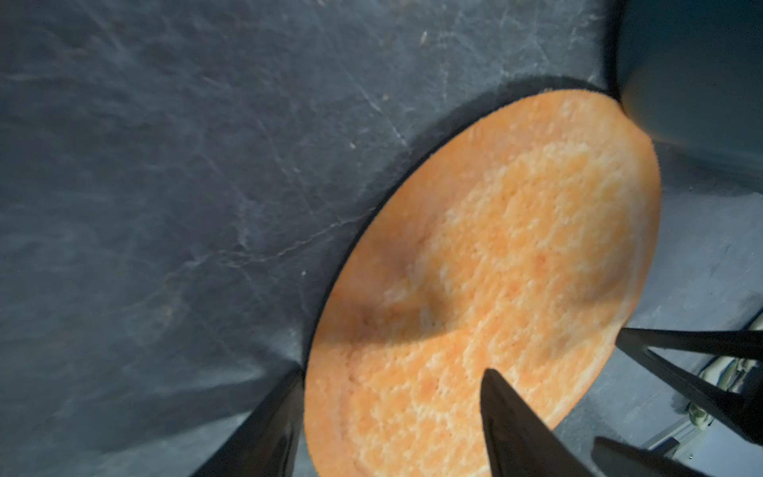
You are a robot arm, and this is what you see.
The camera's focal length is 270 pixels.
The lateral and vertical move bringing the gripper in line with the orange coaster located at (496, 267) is 2in right and 1in up.
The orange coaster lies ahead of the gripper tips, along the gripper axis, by 1in.
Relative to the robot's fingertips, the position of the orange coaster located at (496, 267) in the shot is higher.
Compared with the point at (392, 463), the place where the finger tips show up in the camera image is higher.
